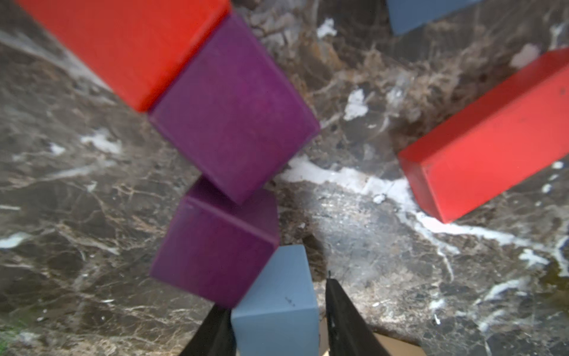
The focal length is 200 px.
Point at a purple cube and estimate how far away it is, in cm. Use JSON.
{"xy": [215, 253], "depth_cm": 5.6}
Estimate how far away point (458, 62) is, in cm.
7.0
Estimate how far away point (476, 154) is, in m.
0.067
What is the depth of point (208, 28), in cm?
3.8
